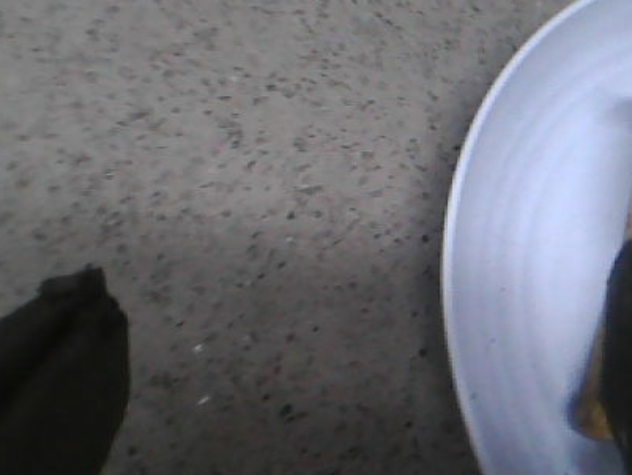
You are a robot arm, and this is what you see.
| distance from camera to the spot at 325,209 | 232 mm |
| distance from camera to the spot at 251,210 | 229 mm |
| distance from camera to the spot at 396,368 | 220 mm |
